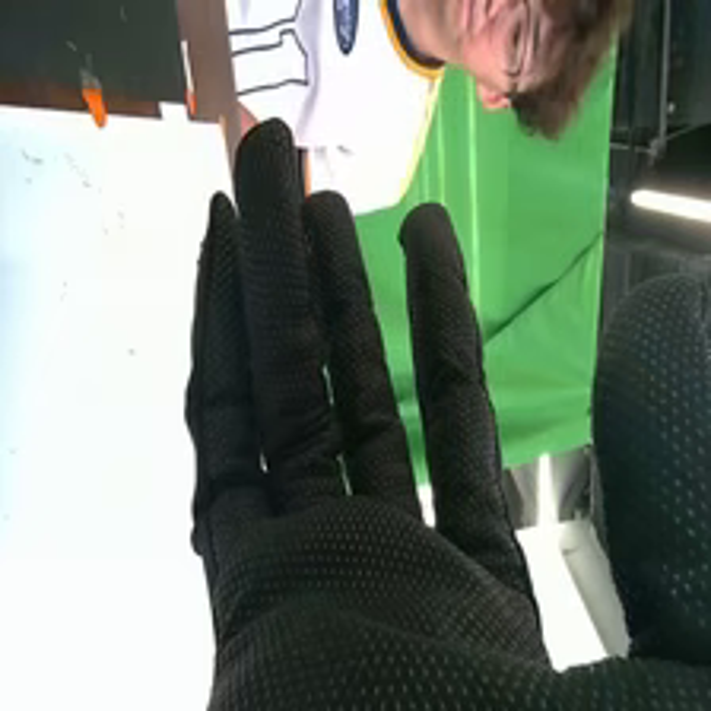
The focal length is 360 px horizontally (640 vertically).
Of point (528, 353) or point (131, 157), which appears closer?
point (131, 157)

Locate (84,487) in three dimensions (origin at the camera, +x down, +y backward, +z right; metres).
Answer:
(0.040, -0.187, -0.145)

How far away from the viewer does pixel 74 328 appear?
0.612ft

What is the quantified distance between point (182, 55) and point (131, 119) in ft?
0.311

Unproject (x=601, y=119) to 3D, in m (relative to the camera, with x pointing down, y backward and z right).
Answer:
(-0.490, -1.324, 0.903)

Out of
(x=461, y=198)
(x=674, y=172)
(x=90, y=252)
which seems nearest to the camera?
(x=90, y=252)

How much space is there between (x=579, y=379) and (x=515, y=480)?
1.583m

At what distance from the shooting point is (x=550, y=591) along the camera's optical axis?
2.657 metres

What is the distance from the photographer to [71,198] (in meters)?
0.189

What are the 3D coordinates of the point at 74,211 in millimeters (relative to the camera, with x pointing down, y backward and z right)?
(-43, -191, -153)

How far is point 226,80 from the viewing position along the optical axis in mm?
423

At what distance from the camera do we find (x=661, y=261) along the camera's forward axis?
2.351 metres

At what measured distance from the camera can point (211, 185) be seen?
1.152 ft

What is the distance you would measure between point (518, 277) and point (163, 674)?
142.0 cm

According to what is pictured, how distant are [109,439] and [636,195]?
301.3 cm

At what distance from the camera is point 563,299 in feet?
4.607

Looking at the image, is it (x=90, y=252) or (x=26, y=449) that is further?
(x=90, y=252)

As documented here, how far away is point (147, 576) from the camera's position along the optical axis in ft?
0.757

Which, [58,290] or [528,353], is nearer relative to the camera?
[58,290]

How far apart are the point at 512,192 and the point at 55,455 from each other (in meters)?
1.456

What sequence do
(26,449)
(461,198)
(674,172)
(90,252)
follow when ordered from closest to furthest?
1. (26,449)
2. (90,252)
3. (461,198)
4. (674,172)

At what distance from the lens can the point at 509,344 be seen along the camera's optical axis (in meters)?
1.432

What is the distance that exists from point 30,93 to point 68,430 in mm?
93
